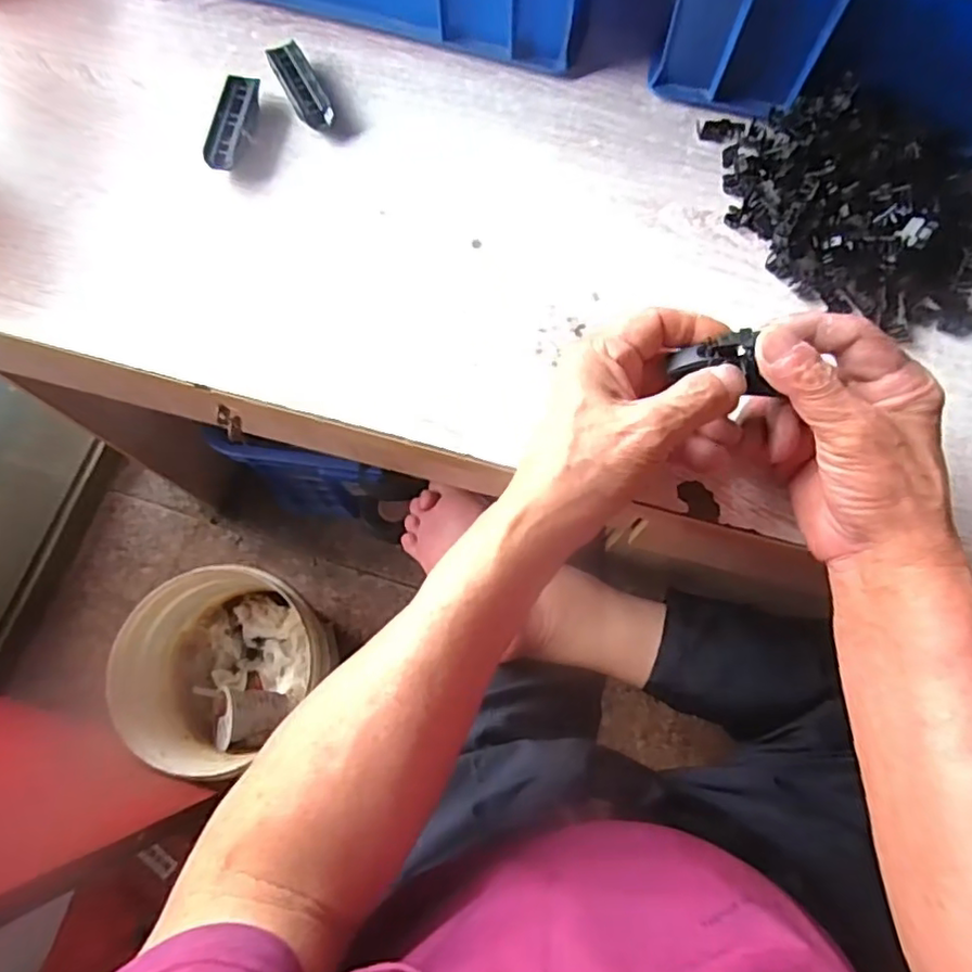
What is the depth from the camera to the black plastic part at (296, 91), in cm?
43.4
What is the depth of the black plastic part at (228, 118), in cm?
42.9
